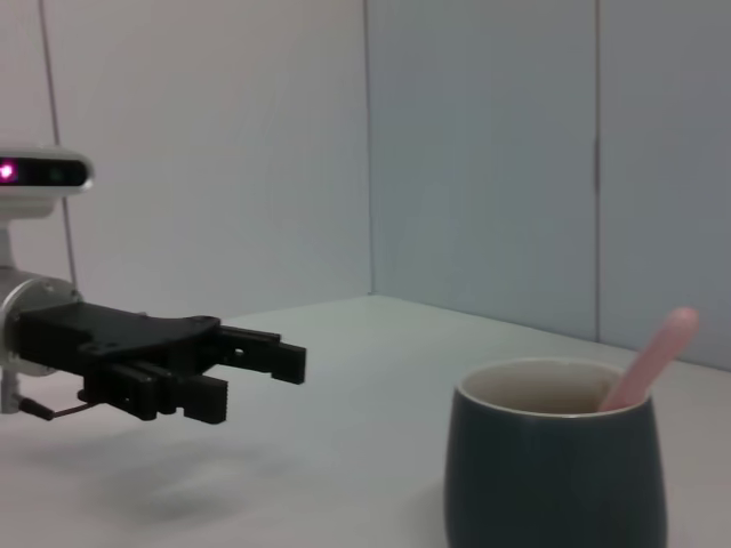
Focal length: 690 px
Camera distance of pixel (119, 363) (m)?
The camera depth at pixel (119, 363) is 0.343 m.
Farther one, pixel (169, 249) or pixel (73, 380)?
From the camera's viewpoint, the farther of pixel (169, 249) and pixel (73, 380) is pixel (169, 249).
How far into the scene is pixel (302, 67), counting from the camera (m)?
The camera is separated from pixel (302, 67) by 0.942 m.
Camera-to-pixel (360, 425) range (m)?
The distance from the camera to pixel (360, 425) is 0.505 m.
what depth is pixel (468, 493) at
[m]
Pixel (468, 493) sits 0.283 m from the camera.
depth from camera for pixel (404, 262)
[m]
Pixel (404, 262) has a depth from the camera of 0.982 m.
